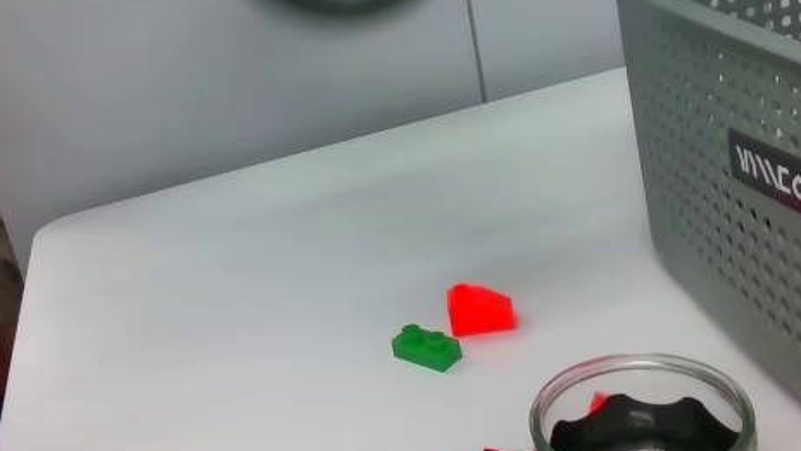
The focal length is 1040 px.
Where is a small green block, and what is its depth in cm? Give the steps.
Position in the image: (418, 346)
Opposite edges: (395, 337), (459, 358)
Size in the image = sqrt((459 - 395)**2 + (358 - 337)**2) = 67 px
Actual size ~ 3.4 cm
Depth = focal length * actual size / size in the image = 1040 * 3.4 / 67 = 52.8 cm
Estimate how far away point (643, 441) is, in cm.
40.4
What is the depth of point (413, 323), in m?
0.531
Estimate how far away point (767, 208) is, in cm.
41.1
